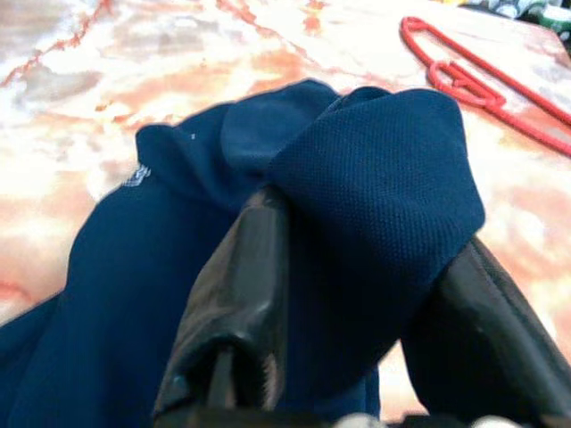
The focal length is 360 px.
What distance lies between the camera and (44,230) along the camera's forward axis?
202 mm

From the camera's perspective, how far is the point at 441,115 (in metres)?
0.081

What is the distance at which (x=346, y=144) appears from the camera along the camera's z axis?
0.233 ft

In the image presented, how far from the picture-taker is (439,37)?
0.504 meters

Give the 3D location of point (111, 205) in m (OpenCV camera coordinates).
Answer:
(-0.084, -0.001, 0.174)

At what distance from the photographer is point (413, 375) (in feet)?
0.215

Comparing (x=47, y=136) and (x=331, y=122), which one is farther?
(x=47, y=136)

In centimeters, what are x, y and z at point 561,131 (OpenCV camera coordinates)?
(27.8, -7.7, 35.7)

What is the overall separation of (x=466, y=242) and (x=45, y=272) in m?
0.200

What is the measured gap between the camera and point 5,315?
0.167 metres

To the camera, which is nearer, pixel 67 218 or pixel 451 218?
pixel 451 218

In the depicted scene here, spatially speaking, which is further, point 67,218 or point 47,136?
point 47,136

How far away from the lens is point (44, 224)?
8.07 inches

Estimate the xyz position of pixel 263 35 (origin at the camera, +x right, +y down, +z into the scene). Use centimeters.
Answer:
(-2.6, -21.3, 44.0)

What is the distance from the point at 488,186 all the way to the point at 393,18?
38.7cm

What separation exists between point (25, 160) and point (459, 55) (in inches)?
19.49

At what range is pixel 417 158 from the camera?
0.069 meters

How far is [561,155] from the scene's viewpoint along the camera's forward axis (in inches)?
12.82

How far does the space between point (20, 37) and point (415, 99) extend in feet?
1.430

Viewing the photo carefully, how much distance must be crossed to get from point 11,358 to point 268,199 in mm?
133

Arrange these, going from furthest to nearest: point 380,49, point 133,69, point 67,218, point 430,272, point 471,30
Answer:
point 471,30, point 380,49, point 133,69, point 67,218, point 430,272

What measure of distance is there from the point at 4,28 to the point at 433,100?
1.511ft

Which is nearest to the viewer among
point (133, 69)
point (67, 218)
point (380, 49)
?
point (67, 218)
